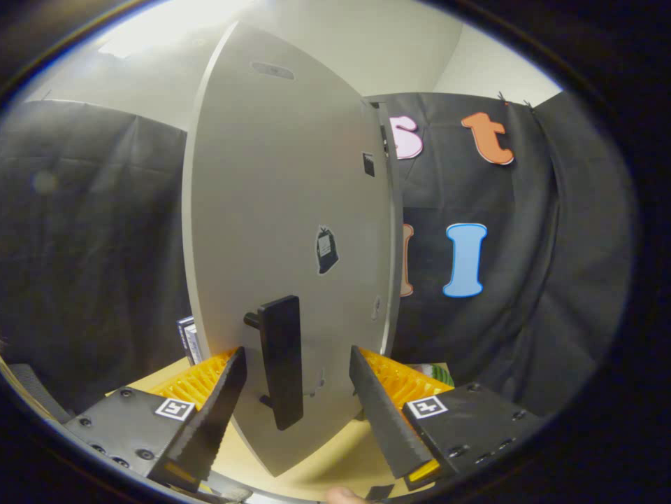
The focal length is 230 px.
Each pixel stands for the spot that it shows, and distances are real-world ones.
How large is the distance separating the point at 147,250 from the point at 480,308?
4.669ft

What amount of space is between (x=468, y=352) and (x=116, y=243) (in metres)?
1.571

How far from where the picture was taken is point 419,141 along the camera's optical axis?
0.749m

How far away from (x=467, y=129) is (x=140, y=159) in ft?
4.562

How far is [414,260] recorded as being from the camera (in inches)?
33.02

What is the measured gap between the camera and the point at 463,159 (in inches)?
27.59

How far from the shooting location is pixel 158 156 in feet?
2.511

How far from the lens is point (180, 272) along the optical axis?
0.919 m

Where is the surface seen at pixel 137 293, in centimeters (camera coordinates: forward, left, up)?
(67.7, 81.8, -19.4)

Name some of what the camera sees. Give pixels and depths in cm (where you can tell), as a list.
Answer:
- black bar handle (281, 361)
- small dark sticker (326, 248)
- small dark box (189, 339): 65.5 cm
- grey shoe cabinet door (284, 210)

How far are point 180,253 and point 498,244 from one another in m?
1.380

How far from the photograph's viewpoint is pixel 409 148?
0.768m

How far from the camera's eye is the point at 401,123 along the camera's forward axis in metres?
0.755

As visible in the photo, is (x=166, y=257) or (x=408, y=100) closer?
(x=408, y=100)

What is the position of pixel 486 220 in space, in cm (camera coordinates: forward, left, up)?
(71.2, -56.7, 13.9)

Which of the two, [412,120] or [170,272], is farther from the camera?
[170,272]

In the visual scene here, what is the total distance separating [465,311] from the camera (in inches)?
31.03
